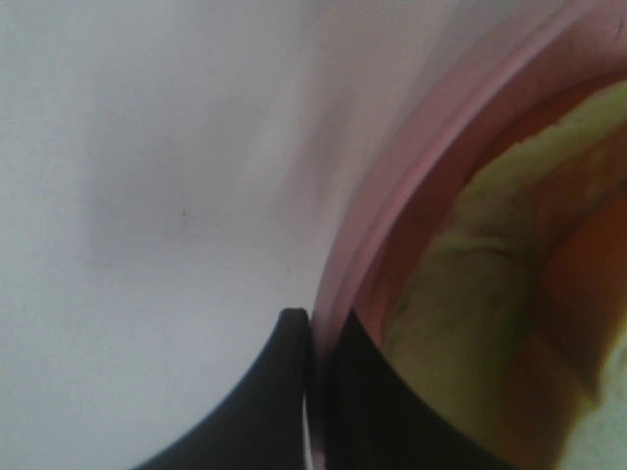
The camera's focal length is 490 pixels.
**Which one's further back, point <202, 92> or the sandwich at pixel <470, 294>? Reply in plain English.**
Point <202, 92> is further away.

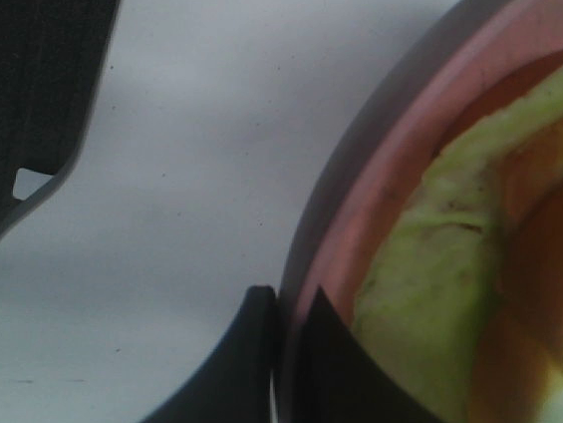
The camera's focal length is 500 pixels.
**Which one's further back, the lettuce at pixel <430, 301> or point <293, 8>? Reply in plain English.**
Point <293, 8> is further away.

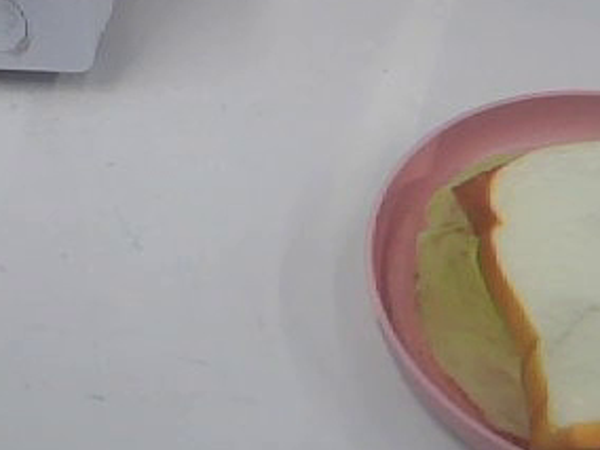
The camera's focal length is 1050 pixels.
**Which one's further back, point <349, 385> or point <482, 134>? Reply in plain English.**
Point <482, 134> is further away.

